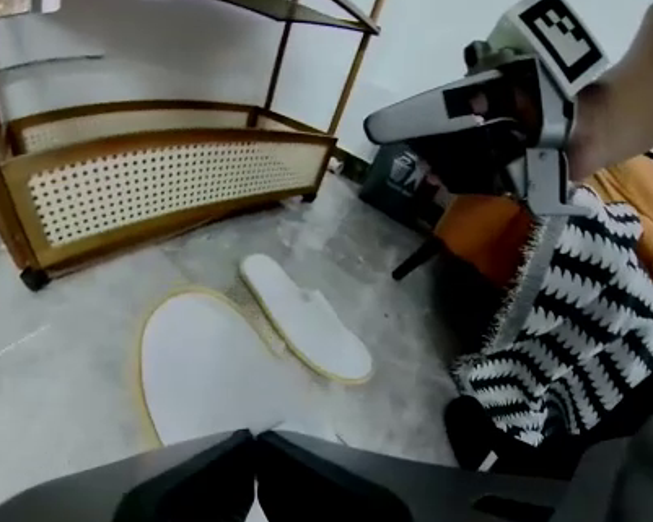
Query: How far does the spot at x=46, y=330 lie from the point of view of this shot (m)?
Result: 0.164
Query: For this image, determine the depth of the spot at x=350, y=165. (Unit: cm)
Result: 102.6
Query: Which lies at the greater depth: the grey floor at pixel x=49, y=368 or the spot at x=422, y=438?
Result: spot at x=422, y=438
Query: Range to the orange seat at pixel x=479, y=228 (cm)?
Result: 41.5
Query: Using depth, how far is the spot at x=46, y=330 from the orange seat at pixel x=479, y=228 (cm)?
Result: 65.3
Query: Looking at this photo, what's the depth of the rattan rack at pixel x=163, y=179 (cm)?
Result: 29.2
